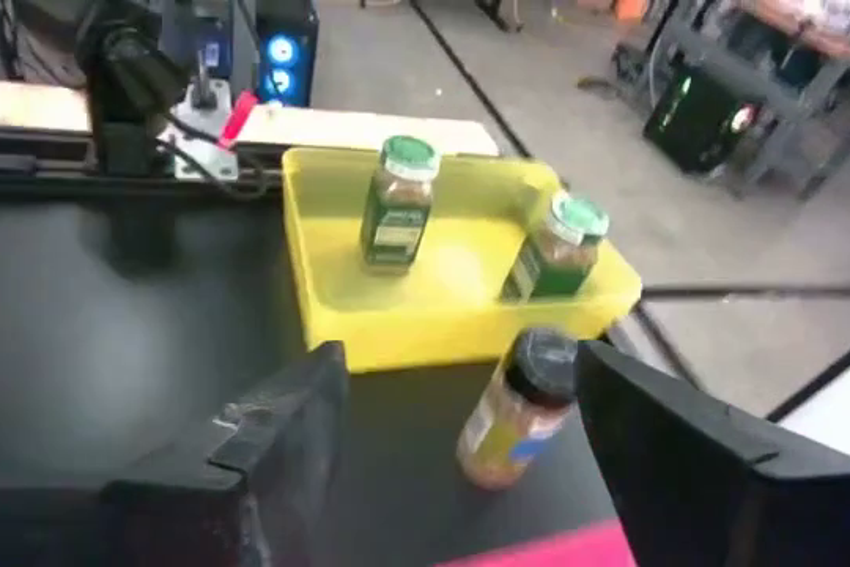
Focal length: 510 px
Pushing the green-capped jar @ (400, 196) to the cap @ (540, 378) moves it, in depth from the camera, closer
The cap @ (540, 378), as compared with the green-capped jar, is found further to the right in the image.
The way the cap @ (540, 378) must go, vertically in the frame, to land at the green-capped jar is up.
